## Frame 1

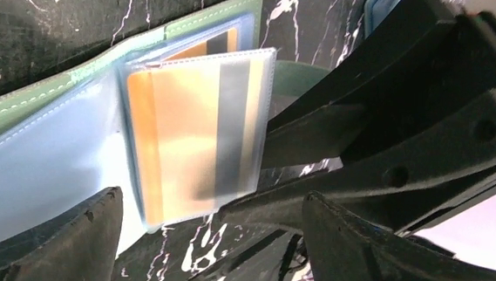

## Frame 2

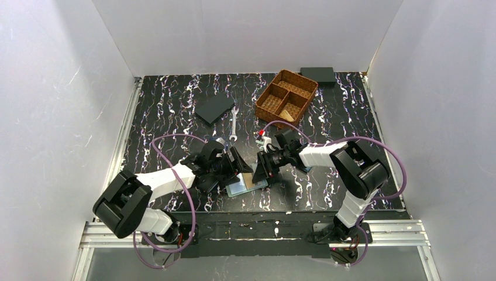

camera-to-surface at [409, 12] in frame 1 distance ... 15.4 cm
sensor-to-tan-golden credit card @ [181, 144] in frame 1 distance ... 15.7 cm
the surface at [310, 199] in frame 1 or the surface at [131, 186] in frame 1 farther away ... the surface at [131, 186] in frame 1
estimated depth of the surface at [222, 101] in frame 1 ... 15.4 cm
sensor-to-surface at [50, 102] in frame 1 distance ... 11.5 cm
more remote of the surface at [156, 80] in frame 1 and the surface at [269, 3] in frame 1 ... the surface at [269, 3] in frame 1
